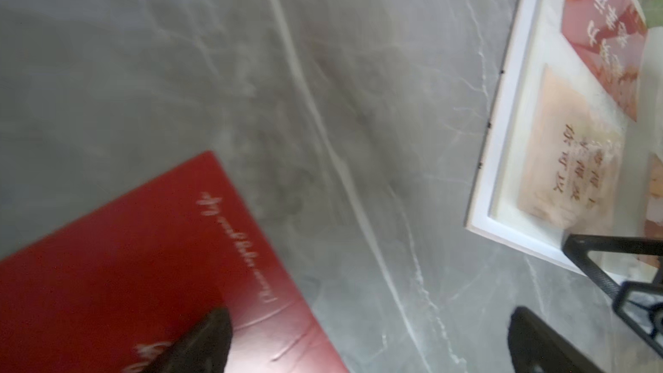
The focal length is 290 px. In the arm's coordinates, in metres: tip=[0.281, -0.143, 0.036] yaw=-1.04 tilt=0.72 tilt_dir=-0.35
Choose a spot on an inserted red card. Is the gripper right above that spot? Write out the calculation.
Inserted red card: pixel (75, 311)
Going straight down, the gripper lands at: (327, 291)
Error right in the image ≈ -0.074 m
Error up in the image ≈ 0.014 m (as if seen from straight overhead; perspective puts the point's pixel below the landing spot)
Image right, in the arm's axes = (cos(yaw), sin(yaw)) = (cos(-1.04), sin(-1.04)) = (0.506, -0.862)
Image up, in the arm's axes = (-sin(yaw), cos(yaw)) = (0.862, 0.506)
Move = error right * image right + error up * image up = -0.074 * (0.506, -0.862) + 0.014 * (0.862, 0.506) = (-0.025, 0.071) m
Goal = tip + move = (0.281, -0.143) + (-0.025, 0.071) = (0.256, -0.072) m
Distance to move = sqrt((-0.025)^2 + 0.071^2) = 0.075 m
Lined up (within 0.02 m)? 0.075 >= 0.02, so no
